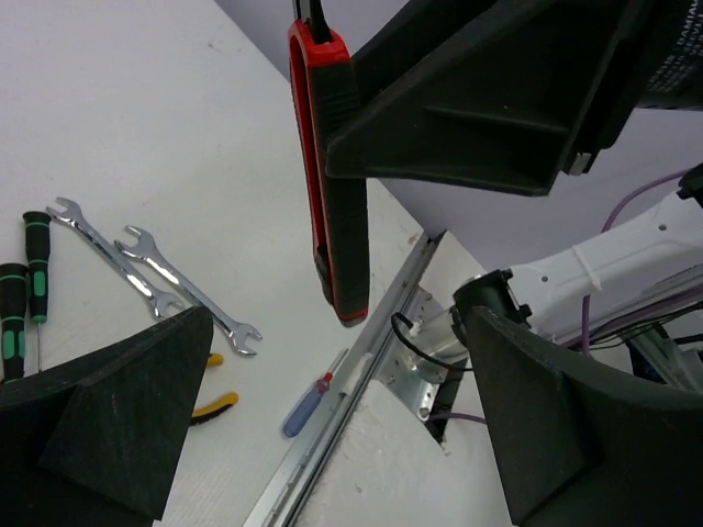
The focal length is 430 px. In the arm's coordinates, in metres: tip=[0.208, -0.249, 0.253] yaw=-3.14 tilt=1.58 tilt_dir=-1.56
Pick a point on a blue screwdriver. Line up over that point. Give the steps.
Blue screwdriver: pixel (311, 400)
Going straight down, the gripper lands at: (127, 476)
Gap right in the image ≈ 0.148 m
Gap up in the image ≈ 0.095 m
Image right, in the arm's axes = (cos(yaw), sin(yaw)) = (cos(-3.14), sin(-3.14)) = (-1.000, -0.002)
Image up, in the arm's axes = (-sin(yaw), cos(yaw)) = (0.002, -1.000)
Move = gap right * image right + gap up * image up = 0.148 * (-1.000, -0.002) + 0.095 * (0.002, -1.000) = (-0.148, -0.095) m
Goal = tip + move = (0.208, -0.249) + (-0.148, -0.095) = (0.060, -0.344) m
Distance to move = sqrt((-0.148)^2 + (-0.095)^2) = 0.176 m
Lined up before moving (within 0.02 m)? 0.176 >= 0.02, so no
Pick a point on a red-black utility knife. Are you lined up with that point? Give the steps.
Red-black utility knife: pixel (323, 79)
Going straight down, the gripper lands at: (127, 476)
Gap right in the image ≈ -0.043 m, after correcting for the viewing angle (in raw pixels, the point is right of the landing spot)
Gap up in the image ≈ 0.035 m
Image right, in the arm's axes = (cos(yaw), sin(yaw)) = (cos(-3.14), sin(-3.14)) = (-1.000, -0.002)
Image up, in the arm's axes = (-sin(yaw), cos(yaw)) = (0.002, -1.000)
Move = gap right * image right + gap up * image up = -0.043 * (-1.000, -0.002) + 0.035 * (0.002, -1.000) = (0.043, -0.035) m
Goal = tip + move = (0.208, -0.249) + (0.043, -0.035) = (0.251, -0.284) m
Distance to move = sqrt(0.043^2 + (-0.035)^2) = 0.055 m
Lined up (within 0.02 m)? 0.055 >= 0.02, so no
